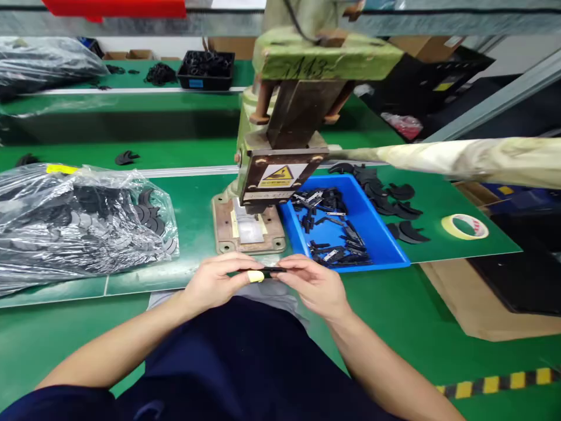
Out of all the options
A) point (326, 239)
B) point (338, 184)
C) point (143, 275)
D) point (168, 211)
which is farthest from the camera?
point (338, 184)

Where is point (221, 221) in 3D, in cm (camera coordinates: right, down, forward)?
(-13.9, 3.6, 41.6)

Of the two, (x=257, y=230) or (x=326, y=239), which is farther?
(x=326, y=239)

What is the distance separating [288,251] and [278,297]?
7.66 inches

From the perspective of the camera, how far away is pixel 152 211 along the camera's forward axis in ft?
1.345

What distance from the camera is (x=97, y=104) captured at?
0.730m

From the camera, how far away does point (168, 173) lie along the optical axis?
42.9 cm

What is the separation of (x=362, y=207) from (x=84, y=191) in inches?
26.30

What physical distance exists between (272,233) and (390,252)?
9.77 inches

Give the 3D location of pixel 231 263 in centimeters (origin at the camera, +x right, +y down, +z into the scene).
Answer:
(-6.8, 9.8, 24.5)

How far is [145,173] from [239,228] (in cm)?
31.0

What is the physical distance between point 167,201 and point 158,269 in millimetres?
226

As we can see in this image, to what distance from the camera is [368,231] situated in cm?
51.0

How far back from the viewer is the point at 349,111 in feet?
2.710

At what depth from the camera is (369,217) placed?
504mm

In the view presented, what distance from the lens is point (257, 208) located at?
13.13 inches

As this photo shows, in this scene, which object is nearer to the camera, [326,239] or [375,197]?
[326,239]

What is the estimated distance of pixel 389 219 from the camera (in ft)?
1.951

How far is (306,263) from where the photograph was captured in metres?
0.293

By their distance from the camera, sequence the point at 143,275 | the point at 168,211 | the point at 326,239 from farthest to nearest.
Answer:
the point at 326,239, the point at 168,211, the point at 143,275

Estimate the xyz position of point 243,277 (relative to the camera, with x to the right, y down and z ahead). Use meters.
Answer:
(-0.054, 0.131, 0.265)

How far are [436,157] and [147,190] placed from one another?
1.757 feet
